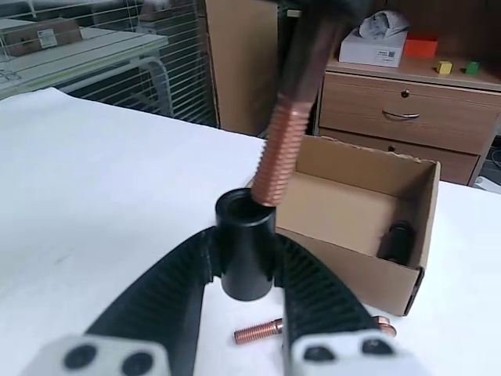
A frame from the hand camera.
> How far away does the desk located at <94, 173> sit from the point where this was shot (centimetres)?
42.1 cm
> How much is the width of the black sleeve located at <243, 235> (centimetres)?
1.9 cm
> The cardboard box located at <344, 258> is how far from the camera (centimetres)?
26.5 cm
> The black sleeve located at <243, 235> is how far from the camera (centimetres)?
11.3 cm
